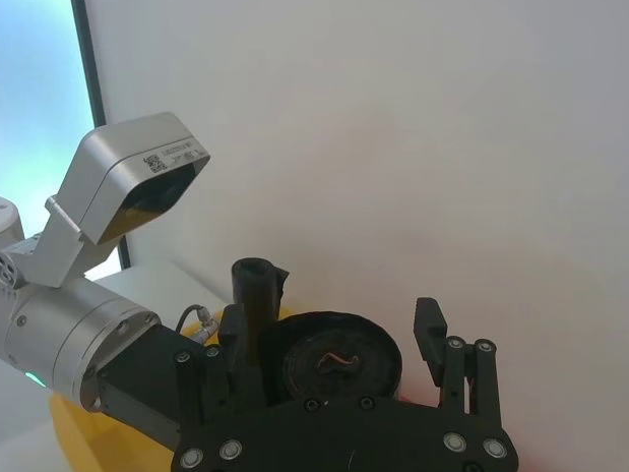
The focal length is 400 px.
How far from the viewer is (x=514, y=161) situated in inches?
10.50

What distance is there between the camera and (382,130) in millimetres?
327

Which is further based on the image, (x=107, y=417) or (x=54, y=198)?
(x=107, y=417)

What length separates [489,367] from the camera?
13.8 cm

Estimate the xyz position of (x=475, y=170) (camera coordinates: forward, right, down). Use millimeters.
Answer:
(286, 115, -47)

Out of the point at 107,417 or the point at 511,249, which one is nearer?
the point at 511,249

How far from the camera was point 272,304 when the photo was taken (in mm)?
373

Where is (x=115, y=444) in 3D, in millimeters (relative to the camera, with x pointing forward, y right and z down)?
(376, -190, 198)

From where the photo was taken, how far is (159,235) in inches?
26.59

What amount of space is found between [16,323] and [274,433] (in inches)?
5.53

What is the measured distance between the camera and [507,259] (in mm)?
288

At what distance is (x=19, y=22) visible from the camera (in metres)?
0.520

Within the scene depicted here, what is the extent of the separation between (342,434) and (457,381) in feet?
0.162

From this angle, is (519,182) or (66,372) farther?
(519,182)

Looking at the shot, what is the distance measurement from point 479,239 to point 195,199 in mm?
393

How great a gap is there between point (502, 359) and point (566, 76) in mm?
209

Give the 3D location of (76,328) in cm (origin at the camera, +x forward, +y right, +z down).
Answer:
(17.1, -10.3, 4.0)

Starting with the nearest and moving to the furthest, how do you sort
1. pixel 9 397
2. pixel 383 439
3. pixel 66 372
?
pixel 383 439 → pixel 66 372 → pixel 9 397

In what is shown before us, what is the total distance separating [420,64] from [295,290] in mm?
282

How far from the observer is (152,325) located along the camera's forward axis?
197mm

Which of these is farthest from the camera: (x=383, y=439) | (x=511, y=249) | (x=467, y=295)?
(x=467, y=295)

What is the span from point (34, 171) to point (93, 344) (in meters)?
0.571

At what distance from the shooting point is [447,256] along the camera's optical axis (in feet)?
1.058
